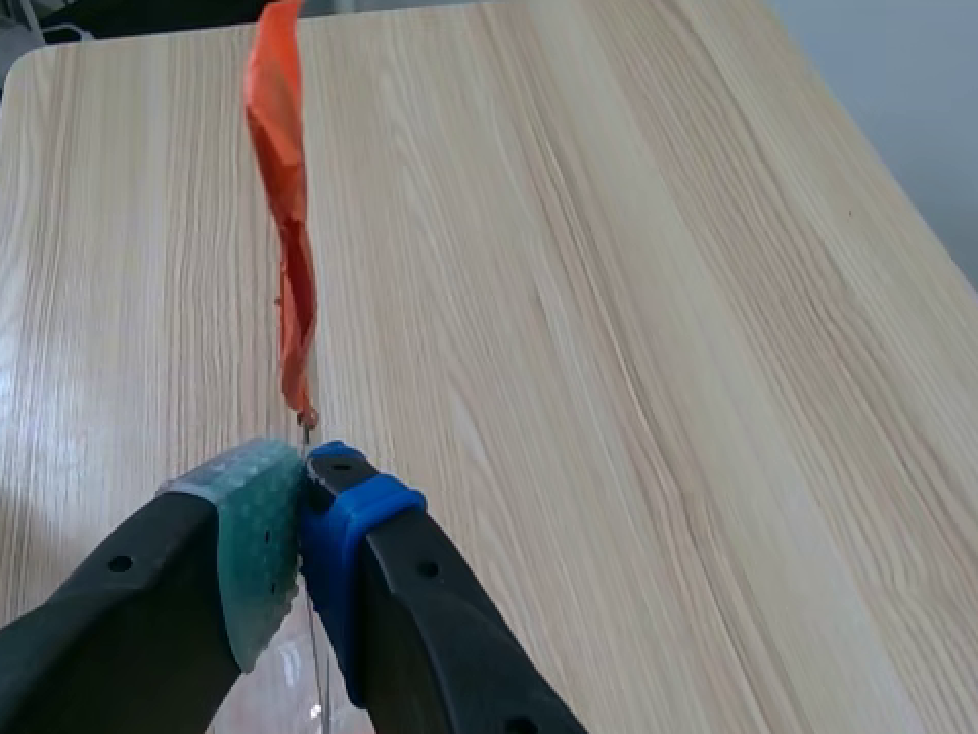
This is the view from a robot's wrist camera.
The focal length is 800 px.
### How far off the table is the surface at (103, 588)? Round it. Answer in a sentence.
It's 11 inches up.

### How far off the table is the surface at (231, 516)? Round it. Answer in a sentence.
It's 11 inches up.

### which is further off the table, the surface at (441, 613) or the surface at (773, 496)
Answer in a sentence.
It's the surface at (441, 613).

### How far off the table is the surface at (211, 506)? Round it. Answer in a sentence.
Its height is 11 inches.

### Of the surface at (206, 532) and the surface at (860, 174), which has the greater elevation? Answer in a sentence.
It's the surface at (206, 532).

